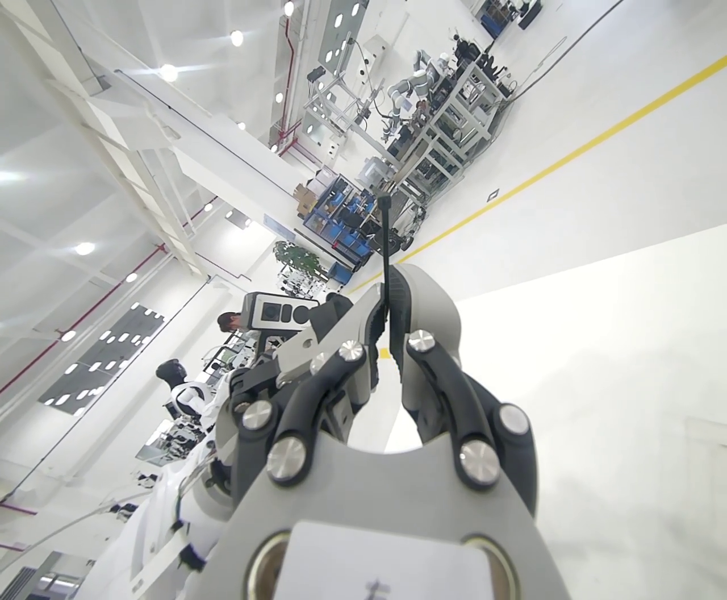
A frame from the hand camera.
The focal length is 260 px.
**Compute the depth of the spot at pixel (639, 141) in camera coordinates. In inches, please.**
53.9 inches

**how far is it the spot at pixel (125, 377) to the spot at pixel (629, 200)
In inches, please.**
351.1 inches

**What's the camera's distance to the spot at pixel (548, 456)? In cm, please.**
29.2 centimetres

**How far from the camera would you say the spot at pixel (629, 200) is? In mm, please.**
1224 millimetres

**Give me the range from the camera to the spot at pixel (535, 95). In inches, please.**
119.0 inches

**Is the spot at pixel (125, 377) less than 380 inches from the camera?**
Yes

